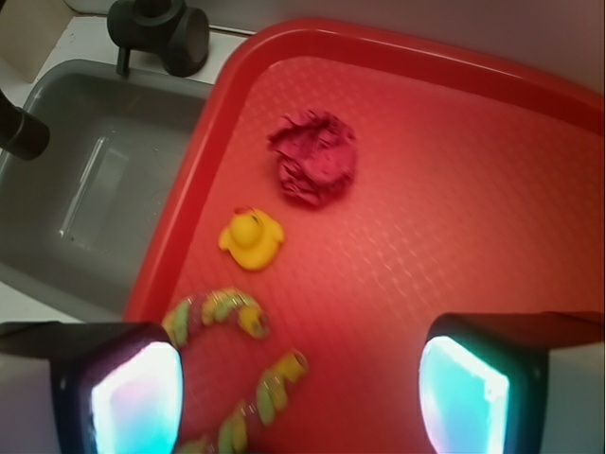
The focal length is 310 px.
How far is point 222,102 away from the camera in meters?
0.202

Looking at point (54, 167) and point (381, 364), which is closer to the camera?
point (381, 364)

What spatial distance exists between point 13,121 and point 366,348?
0.705 feet

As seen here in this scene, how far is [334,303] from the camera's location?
17.9 cm

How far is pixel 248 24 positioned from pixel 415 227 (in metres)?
0.194

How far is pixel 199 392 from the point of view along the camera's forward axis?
17.5cm

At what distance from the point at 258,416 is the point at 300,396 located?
26mm

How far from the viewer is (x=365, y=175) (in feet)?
0.631

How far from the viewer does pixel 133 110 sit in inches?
9.85

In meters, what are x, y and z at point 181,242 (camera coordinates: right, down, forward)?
(-0.065, 0.007, 0.190)

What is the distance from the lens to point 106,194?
0.254 meters

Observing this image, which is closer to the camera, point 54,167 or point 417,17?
point 417,17

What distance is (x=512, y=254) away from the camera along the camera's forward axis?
6.83 inches

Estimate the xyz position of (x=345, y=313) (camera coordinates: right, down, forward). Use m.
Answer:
(0.033, 0.047, 0.177)

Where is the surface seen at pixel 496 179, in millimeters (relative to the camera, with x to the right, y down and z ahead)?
(127, -32, 183)

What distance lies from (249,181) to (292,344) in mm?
103

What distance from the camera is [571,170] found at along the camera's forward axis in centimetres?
17.8

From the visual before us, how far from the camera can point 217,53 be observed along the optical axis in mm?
234

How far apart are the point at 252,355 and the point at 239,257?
0.056 m

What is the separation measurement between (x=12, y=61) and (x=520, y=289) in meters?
0.427

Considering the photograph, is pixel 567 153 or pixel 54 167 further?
pixel 54 167
